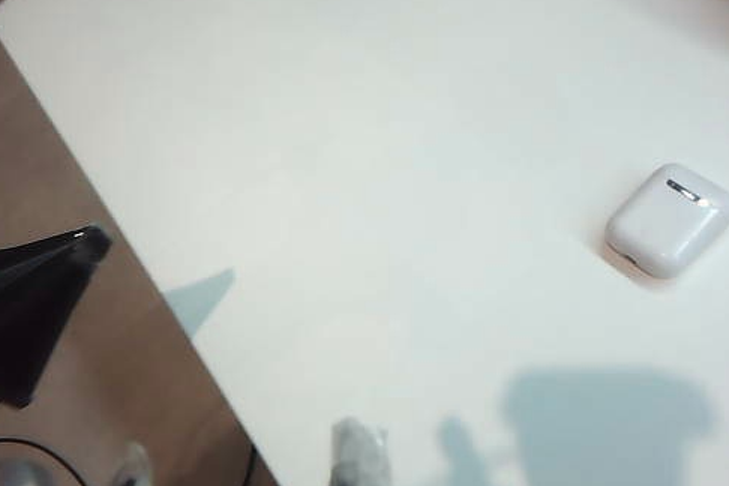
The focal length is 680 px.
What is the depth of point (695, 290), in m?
0.340
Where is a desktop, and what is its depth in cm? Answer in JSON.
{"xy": [413, 95], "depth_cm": 46.2}
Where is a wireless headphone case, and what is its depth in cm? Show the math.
Position in the image: (668, 219)
Edges: (628, 262), (710, 180)
Span in the image = sqrt((710 - 628)**2 + (262 - 180)**2) = 116 px
True span ~ 5.6 cm
Distance = focal length * true span / span in the image = 680 * 5.6 / 116 = 32.8 cm
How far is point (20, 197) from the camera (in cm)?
178.7
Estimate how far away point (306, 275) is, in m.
0.434
